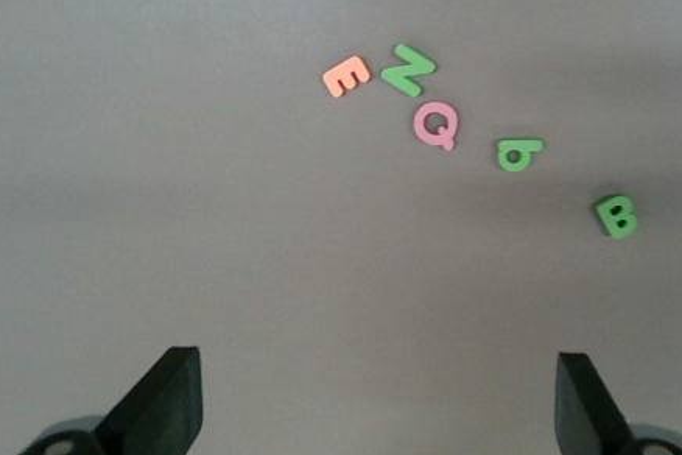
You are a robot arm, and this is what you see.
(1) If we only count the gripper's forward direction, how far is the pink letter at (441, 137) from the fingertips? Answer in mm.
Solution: 295
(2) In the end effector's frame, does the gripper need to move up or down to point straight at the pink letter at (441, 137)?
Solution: up
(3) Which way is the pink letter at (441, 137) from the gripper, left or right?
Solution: right
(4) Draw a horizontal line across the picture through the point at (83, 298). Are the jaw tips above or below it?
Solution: below
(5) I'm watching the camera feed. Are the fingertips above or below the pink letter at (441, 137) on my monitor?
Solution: below
